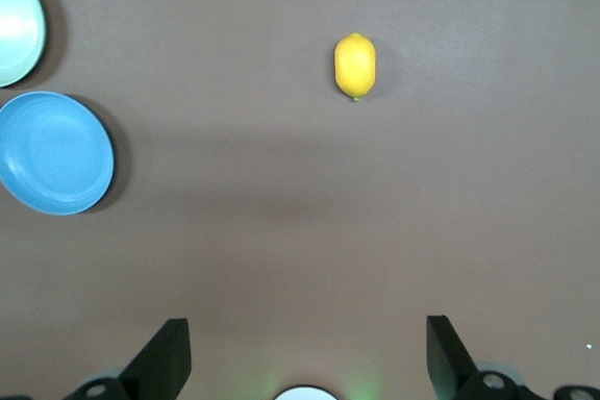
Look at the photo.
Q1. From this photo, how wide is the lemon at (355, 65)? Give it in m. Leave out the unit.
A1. 0.060

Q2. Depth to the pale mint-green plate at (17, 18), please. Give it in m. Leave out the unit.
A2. 0.601

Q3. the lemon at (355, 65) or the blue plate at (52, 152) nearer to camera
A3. lemon

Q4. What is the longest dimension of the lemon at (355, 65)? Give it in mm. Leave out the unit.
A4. 93

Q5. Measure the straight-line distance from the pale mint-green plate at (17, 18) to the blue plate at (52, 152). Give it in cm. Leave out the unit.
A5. 20.6

